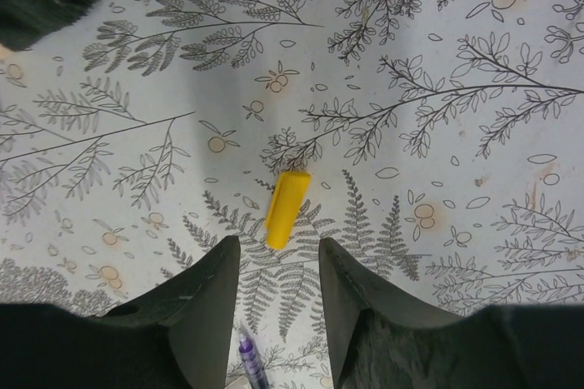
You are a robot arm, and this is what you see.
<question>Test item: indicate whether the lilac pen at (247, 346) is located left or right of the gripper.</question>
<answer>Left for the lilac pen at (247, 346).</answer>
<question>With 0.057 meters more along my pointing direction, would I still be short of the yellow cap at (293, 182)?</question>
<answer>No.</answer>
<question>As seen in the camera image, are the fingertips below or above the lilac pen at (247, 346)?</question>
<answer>In the camera image, the fingertips are above the lilac pen at (247, 346).</answer>
